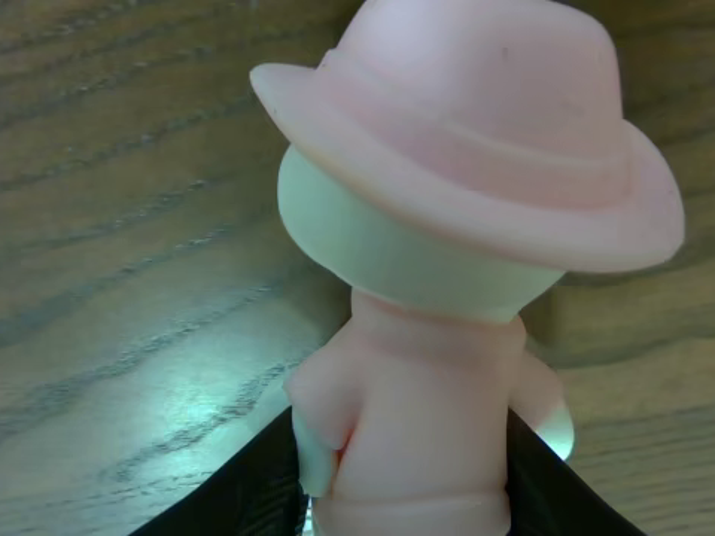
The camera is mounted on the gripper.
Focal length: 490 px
Query: what's the real distance the spot at pixel 368,280 to the spot at pixel 219,301
Report lengths in centimetres. Digits only.
Result: 4.1
Query: Which one is more distant from the lens: the spot at pixel 343,361 or the spot at pixel 219,301?
Result: spot at pixel 219,301
Query: Need depth of the spot at pixel 502,368 from the camera. Report lengths in centimetres. Digits only.
Result: 9.4
Query: Which one is more distant from the lens: the spot at pixel 182,451 or the spot at pixel 368,280?
Result: spot at pixel 182,451
Query: Camera distance of the spot at pixel 84,79? Report lengths in centimetres. Digits only.
Result: 10.5
